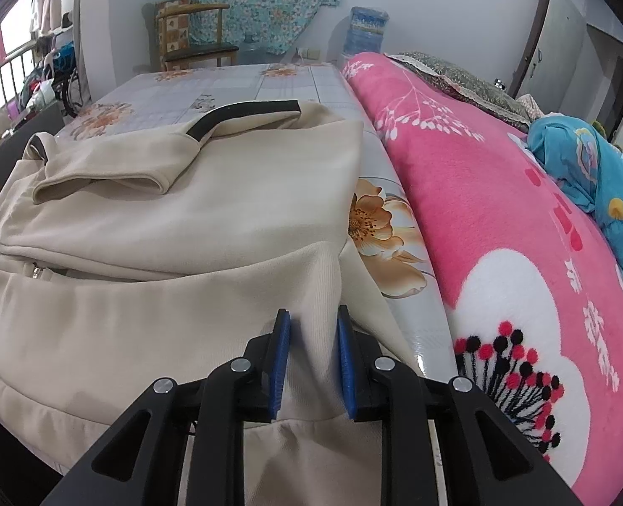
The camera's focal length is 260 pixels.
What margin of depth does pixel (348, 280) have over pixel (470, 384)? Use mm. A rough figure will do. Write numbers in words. seventy-four millimetres
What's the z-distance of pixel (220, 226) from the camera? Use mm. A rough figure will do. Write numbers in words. one hundred forty-seven millimetres
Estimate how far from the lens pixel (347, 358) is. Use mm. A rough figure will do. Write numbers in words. eighty-three millimetres
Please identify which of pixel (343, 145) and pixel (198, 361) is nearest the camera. pixel (198, 361)
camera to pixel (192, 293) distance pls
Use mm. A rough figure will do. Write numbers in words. one hundred twenty-eight millimetres
